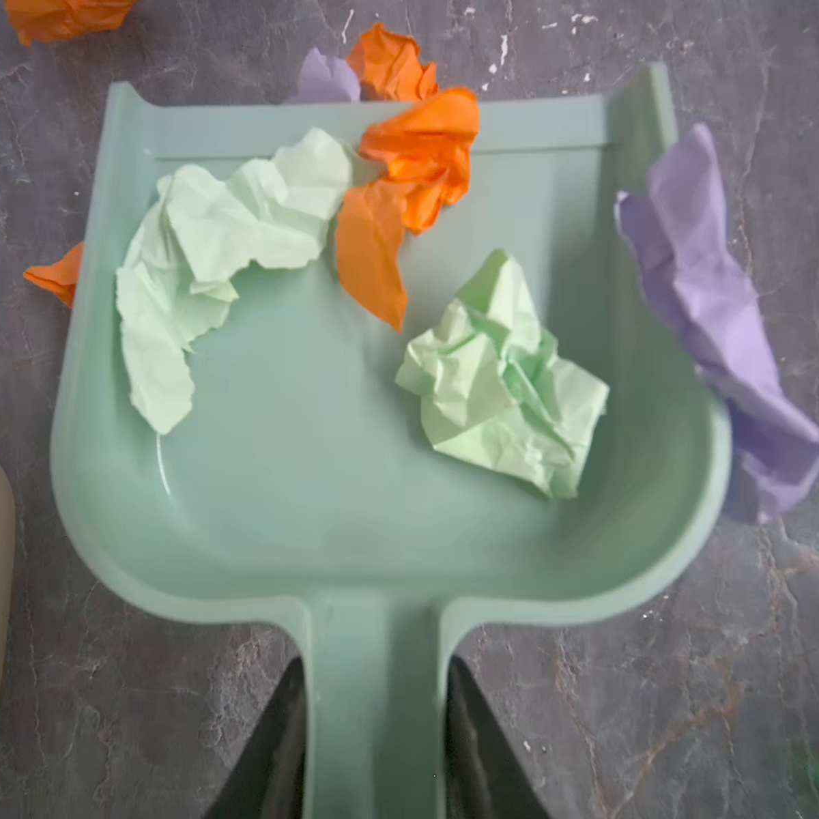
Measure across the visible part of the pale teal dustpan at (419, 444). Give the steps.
Physical span ≈ 13.7 cm
Edges: (50, 458), (729, 434)
Span in pixels = √((729 − 50)² + (458 − 434)²) = 679 px
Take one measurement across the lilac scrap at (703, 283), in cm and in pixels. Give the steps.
Physical span ≈ 7.3 cm
Edges: (657, 161), (788, 510)
Span in pixels = √((788 − 657)² + (510 − 161)²) = 373 px
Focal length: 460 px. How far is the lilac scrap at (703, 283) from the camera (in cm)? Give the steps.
Distance = focal length × physical span / span in pixels = 460 × 7.3 / 373 = 9.0 cm
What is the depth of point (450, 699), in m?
0.08
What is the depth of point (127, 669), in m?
0.20
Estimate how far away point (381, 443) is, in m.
0.12
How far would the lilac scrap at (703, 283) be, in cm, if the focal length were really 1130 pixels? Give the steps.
Distance = focal length × physical span / span in pixels = 1130 × 7.3 / 373 = 22.1 cm
